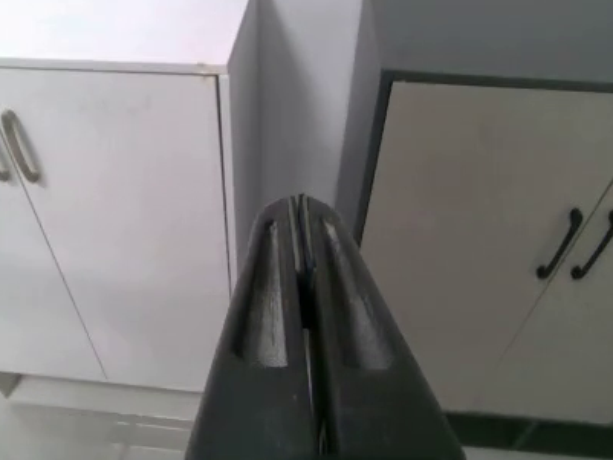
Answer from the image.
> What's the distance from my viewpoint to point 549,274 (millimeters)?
795 mm
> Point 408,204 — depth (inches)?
26.7 in
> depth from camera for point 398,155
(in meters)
0.618 m
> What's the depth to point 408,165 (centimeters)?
63.0 cm
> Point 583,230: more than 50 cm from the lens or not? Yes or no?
yes
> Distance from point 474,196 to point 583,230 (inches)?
7.3 in
